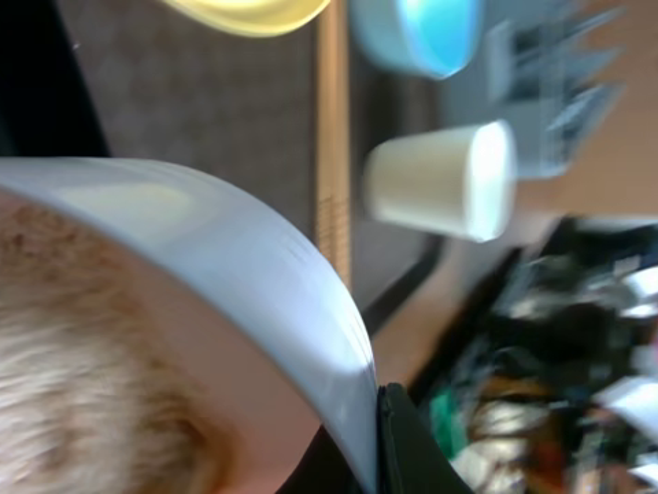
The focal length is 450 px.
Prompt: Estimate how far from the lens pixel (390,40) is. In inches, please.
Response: Roughly 10.6 in from the viewpoint.

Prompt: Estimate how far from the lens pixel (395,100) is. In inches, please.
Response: Roughly 13.9 in from the viewpoint.

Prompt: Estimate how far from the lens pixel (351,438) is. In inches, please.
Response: Roughly 2.6 in from the viewpoint.

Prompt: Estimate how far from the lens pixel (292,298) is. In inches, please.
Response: Roughly 3.0 in from the viewpoint.

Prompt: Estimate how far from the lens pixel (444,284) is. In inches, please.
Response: Roughly 18.2 in from the viewpoint.

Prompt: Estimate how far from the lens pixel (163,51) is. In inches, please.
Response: Roughly 7.7 in from the viewpoint.

